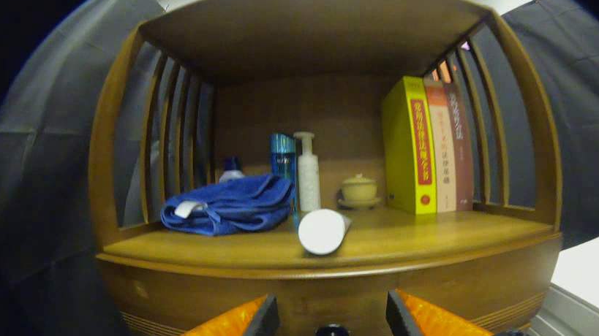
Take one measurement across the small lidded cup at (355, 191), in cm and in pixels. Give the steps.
True size ≈ 7.7 cm
Endpoints: (339, 192), (377, 190)
Size in pixels = √((377 - 339)² + (192 - 190)²) = 38 px
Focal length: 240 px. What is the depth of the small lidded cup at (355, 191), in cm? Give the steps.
Distance from the camera = focal length · true size / size in pixels = 240 · 7.7 / 38 = 48.6 cm
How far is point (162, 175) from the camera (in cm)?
32.7
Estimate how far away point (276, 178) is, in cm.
39.0
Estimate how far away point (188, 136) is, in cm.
40.6
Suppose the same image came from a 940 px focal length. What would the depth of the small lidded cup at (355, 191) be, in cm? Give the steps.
Distance from the camera = focal length · true size / size in pixels = 940 · 7.7 / 38 = 190.5 cm
